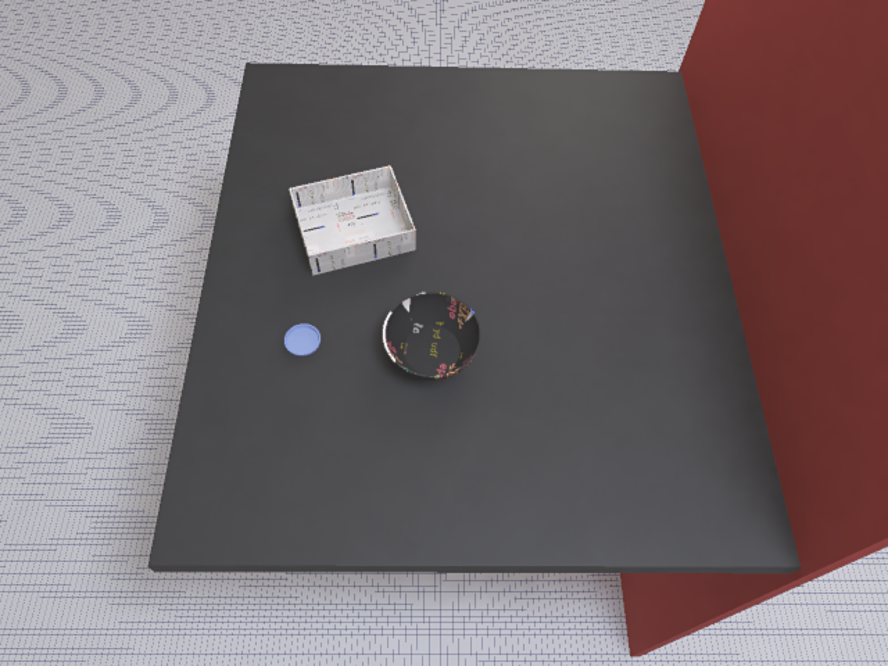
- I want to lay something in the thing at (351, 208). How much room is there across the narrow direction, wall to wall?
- approximately 13 centimetres
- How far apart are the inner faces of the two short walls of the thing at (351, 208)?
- approximately 16 centimetres
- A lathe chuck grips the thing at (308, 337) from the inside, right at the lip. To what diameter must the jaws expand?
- approximately 5 centimetres
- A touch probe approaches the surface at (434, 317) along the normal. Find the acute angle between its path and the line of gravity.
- approximately 54 deg
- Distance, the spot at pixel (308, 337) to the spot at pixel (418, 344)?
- approximately 16 centimetres
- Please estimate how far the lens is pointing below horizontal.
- approximately 60 deg
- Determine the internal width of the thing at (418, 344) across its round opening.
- approximately 13 centimetres
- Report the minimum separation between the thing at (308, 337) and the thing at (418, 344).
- approximately 10 centimetres
